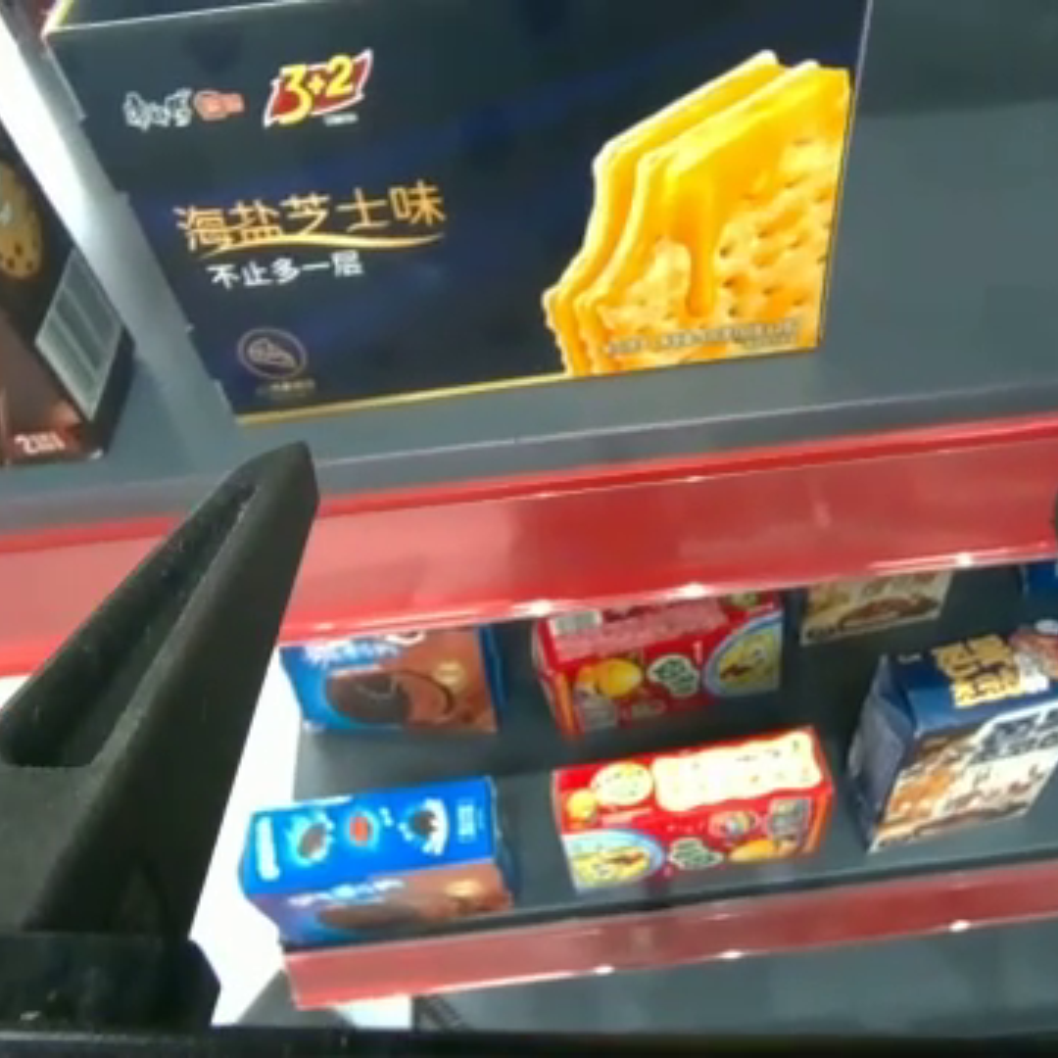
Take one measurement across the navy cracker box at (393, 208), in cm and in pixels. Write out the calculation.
Physical size ≈ 15.0 cm
Edges: (133, 208), (836, 208)
Size in pixels = 836 − 133 = 703 px
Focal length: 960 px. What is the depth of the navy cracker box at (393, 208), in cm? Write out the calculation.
Distance = focal length × physical size ÷ size in pixels = 960 × 15.0 ÷ 703 = 20.5 cm
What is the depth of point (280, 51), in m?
0.175
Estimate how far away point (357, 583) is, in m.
0.245
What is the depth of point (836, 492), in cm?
23.9
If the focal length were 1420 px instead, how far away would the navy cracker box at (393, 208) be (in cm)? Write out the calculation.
Distance = focal length × physical size ÷ size in pixels = 1420 × 15.0 ÷ 703 = 30.3 cm
